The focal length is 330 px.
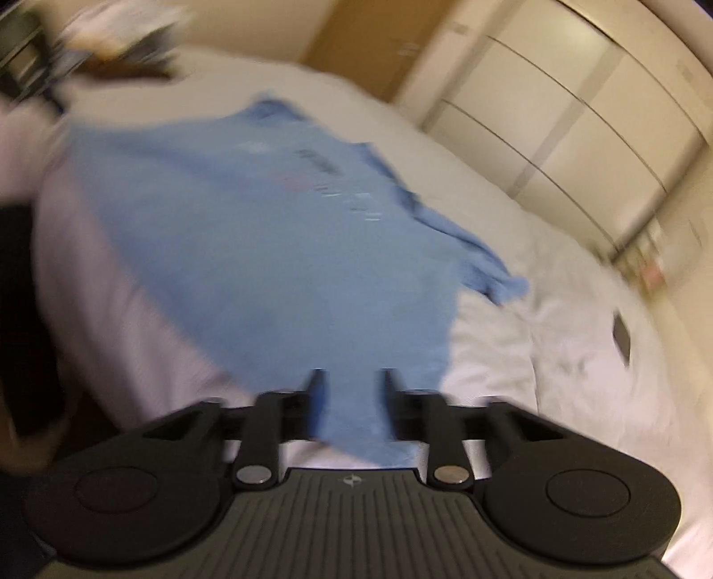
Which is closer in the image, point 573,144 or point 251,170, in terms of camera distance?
point 251,170

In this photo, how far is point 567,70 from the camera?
4.755 feet

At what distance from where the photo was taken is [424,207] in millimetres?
502

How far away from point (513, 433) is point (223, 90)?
2.049 ft

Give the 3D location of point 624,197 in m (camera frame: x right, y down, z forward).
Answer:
(1.727, -0.668, 1.537)

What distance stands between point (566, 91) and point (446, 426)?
7.978 ft

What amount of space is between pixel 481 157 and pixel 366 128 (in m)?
1.521

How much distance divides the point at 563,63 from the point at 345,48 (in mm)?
1559

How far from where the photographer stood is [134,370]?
0.172 meters

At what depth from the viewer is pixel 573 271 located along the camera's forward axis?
2.033 feet

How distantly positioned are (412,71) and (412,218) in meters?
2.099

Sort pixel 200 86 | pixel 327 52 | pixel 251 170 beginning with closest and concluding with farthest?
pixel 251 170 → pixel 200 86 → pixel 327 52

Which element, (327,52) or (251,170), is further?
(327,52)

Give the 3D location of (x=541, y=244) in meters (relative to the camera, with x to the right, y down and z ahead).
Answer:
(0.458, -0.140, 0.720)

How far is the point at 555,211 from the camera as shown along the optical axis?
1.782 meters

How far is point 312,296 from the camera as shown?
0.231 meters

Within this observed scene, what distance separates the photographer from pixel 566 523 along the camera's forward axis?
0.127 ft

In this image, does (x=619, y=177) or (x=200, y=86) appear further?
(x=619, y=177)

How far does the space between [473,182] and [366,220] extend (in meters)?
0.658

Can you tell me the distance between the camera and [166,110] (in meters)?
0.329

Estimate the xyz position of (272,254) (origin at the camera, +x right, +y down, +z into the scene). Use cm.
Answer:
(-5.9, -3.5, 23.8)

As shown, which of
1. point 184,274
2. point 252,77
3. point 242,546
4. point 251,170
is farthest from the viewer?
point 252,77

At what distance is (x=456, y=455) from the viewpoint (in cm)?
6.4
